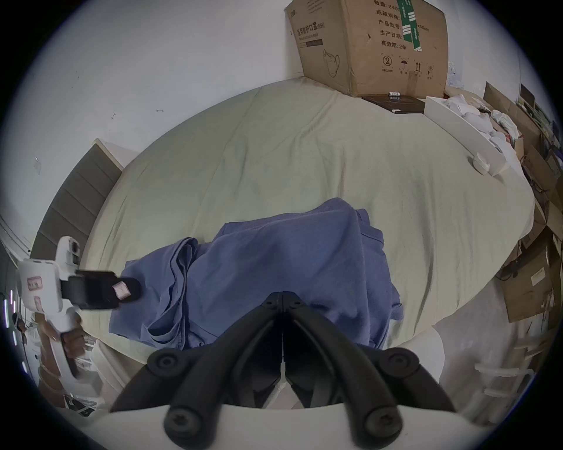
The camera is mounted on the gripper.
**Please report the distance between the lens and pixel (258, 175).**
approx. 10.9 inches

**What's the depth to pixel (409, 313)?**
approx. 4.8 inches

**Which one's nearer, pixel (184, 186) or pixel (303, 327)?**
pixel (303, 327)

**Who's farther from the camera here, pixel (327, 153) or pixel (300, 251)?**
pixel (327, 153)

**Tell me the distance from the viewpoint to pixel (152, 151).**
approx. 26.8 inches

